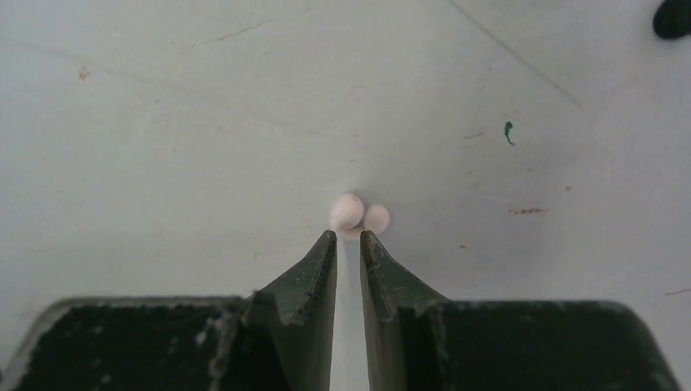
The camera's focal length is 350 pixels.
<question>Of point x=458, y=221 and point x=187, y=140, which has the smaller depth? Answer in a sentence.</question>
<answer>Between point x=458, y=221 and point x=187, y=140, the one that comes first in depth is point x=187, y=140.</answer>
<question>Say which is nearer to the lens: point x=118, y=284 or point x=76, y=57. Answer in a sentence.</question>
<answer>For point x=118, y=284 versus point x=76, y=57, closer to the camera is point x=76, y=57.</answer>
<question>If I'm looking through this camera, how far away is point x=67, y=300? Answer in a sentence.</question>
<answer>The distance between the camera and point x=67, y=300 comes out to 159 mm.</answer>
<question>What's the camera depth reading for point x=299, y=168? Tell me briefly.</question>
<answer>Point x=299, y=168 appears at a camera distance of 158 mm.</answer>
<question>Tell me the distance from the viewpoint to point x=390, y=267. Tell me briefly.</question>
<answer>The depth at point x=390, y=267 is 100 mm.</answer>
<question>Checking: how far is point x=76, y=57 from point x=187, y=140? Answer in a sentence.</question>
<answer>The segment joining point x=76, y=57 and point x=187, y=140 has a length of 48 mm.</answer>
